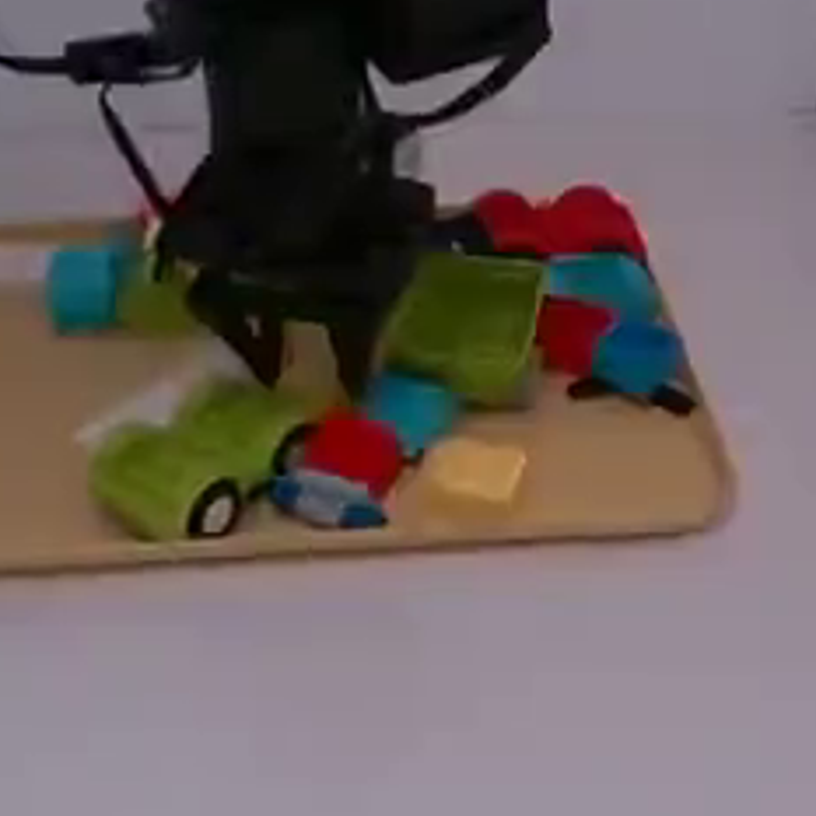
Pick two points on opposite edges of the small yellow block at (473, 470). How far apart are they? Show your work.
Real size ~ 4.2 cm
Edge pixels: (423, 459), (519, 480)
Size in pixels = sqrt((519 - 423)**2 + (480 - 459)**2) = 98 px
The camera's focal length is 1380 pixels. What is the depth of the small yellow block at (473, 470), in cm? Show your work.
Depth = focal length * real size / size in pixels = 1380 * 4.2 / 98 = 59.1 cm
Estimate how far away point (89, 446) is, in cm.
61.6
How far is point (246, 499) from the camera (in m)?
0.58
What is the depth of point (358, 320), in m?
0.56
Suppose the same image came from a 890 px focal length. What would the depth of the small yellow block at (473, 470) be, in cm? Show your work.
Depth = focal length * real size / size in pixels = 890 * 4.2 / 98 = 38.1 cm
